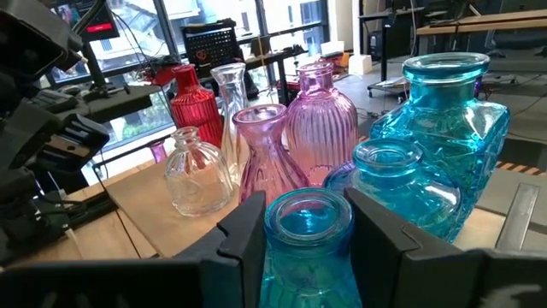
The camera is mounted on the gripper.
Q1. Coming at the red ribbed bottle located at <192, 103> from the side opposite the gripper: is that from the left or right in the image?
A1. left

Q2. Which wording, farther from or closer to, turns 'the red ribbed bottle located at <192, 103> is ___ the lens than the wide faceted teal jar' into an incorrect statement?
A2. closer to

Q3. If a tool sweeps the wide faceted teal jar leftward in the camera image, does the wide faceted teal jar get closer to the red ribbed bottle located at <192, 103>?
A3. yes

